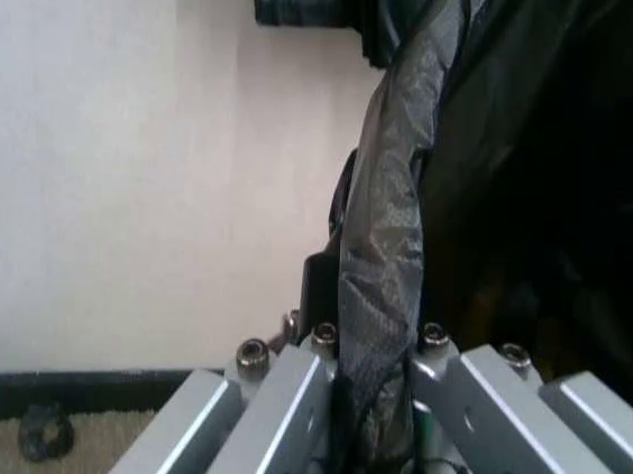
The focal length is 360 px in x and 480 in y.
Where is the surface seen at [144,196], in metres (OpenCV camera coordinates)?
(-0.165, -0.029, 0.352)

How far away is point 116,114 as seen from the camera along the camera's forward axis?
12.36 inches

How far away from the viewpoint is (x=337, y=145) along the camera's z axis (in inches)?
15.18

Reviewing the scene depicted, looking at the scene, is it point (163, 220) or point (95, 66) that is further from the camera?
point (163, 220)

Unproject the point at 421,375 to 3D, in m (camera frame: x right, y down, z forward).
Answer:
(0.027, 0.027, 0.091)

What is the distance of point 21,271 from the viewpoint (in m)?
0.352

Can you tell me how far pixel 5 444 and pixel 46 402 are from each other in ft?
0.142

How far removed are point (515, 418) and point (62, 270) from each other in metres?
0.413

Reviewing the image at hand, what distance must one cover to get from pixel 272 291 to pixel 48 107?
0.255 meters

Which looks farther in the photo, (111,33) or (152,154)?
(152,154)

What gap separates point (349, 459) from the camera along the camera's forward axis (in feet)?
0.300

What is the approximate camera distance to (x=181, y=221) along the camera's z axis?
1.226 ft

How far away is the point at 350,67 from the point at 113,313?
1.046 feet

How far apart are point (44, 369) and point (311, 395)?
45.3cm

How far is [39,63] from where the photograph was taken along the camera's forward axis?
0.928 feet

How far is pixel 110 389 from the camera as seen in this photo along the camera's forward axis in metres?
0.438

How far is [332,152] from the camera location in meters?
0.387

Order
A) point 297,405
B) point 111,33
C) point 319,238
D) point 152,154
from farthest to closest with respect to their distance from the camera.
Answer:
1. point 319,238
2. point 152,154
3. point 111,33
4. point 297,405

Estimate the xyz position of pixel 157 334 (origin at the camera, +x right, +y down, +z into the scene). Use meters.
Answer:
(-0.185, 0.086, 0.427)

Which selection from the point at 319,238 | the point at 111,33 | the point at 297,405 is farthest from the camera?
the point at 319,238

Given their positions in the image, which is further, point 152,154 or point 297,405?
point 152,154

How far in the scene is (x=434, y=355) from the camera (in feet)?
0.305

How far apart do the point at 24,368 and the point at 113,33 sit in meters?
0.301
